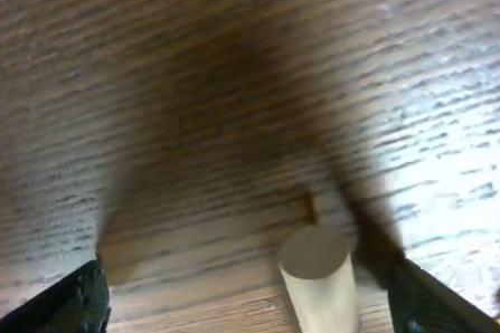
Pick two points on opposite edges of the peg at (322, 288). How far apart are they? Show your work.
Actual size ≈ 1.5 cm
Edge pixels: (288, 294), (355, 284)
Size in the image = √((355 - 288)² + (294 - 284)²) = 68 px
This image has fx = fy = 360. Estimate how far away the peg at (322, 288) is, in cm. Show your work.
Distance from the camera = focal length × actual size / size in the image = 360 × 1.5 / 68 = 7.9 cm
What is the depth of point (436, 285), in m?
0.077
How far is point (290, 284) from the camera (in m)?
0.083
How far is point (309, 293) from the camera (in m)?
0.080
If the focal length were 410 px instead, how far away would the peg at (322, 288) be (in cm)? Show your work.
Distance from the camera = focal length × actual size / size in the image = 410 × 1.5 / 68 = 9.0 cm
